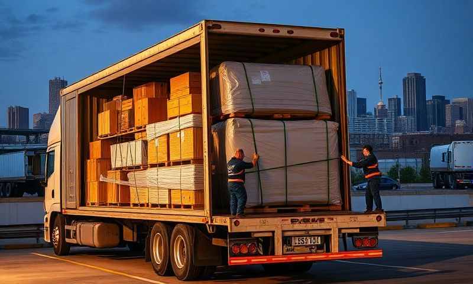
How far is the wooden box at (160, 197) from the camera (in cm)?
1346.1
